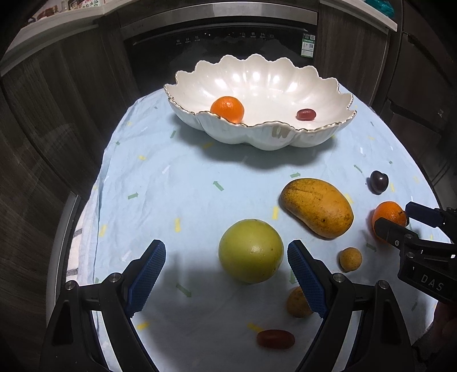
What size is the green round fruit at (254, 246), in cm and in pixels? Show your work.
Physical size: about 4.5 cm
Edge pixels: (231, 277), (270, 225)
Size in pixels = sqrt((270 - 231)^2 + (277 - 225)^2) = 65 px
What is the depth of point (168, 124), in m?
0.260
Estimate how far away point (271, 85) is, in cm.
29.9
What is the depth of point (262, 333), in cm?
10.1
